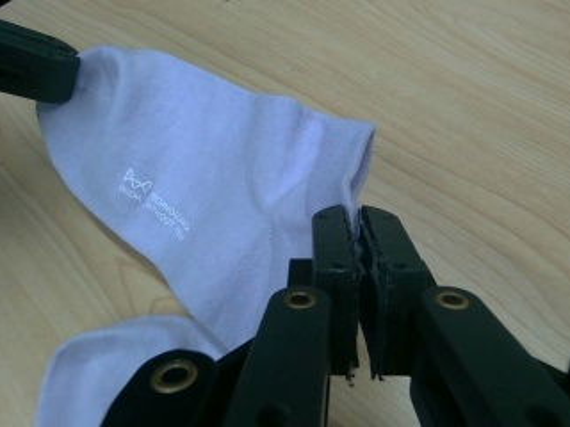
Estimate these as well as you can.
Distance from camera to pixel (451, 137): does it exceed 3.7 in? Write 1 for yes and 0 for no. 1
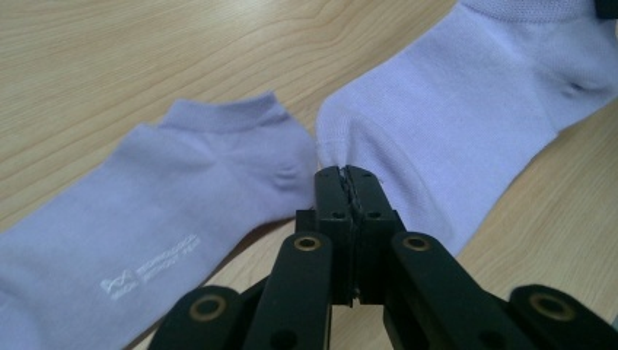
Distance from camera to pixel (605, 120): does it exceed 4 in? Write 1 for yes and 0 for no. 1
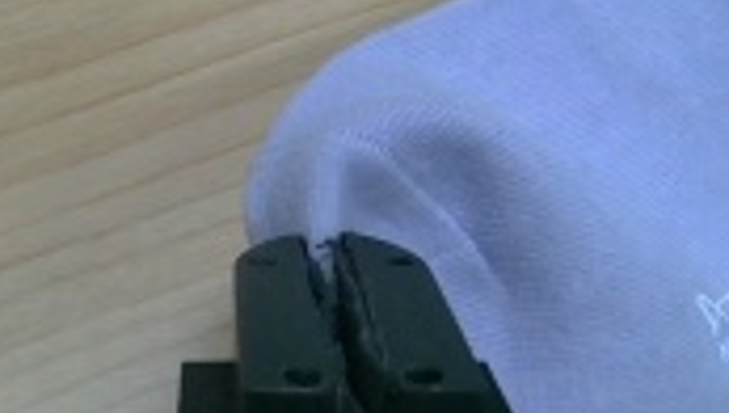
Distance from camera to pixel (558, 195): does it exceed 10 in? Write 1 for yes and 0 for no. 0
